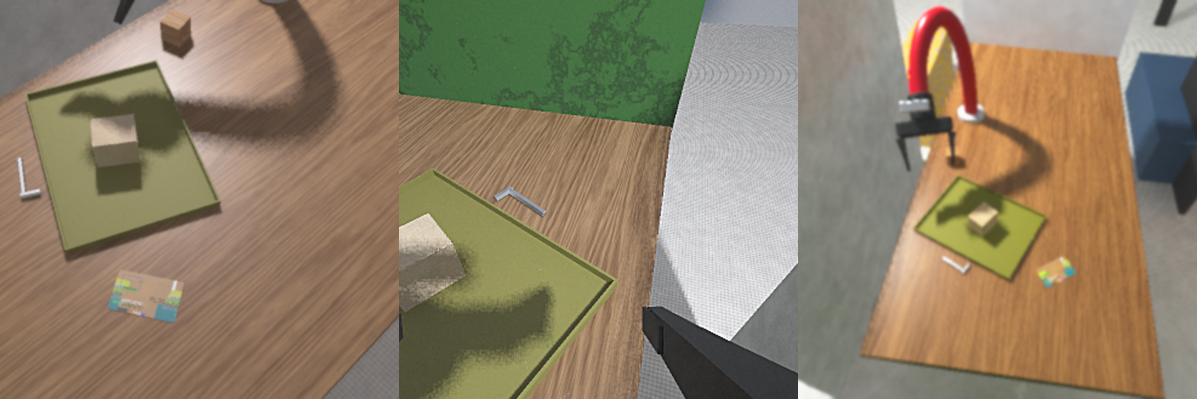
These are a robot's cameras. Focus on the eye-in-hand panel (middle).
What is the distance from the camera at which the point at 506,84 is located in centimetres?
69.4

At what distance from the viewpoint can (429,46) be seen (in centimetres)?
67.2

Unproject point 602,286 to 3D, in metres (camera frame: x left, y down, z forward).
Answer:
(-0.002, 0.083, 0.292)

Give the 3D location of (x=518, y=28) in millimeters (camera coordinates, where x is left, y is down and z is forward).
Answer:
(158, -324, 619)

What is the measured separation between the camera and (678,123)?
2.262 metres

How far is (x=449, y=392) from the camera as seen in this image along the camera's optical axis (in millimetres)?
210

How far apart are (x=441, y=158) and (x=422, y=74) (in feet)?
1.328

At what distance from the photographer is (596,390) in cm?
22.5

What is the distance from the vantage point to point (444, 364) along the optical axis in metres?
0.224

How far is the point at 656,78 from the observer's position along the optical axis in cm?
63.3

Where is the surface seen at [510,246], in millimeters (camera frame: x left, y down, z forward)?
(95, 51, 320)

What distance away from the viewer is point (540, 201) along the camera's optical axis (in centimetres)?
38.1

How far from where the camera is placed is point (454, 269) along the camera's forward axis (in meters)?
0.273
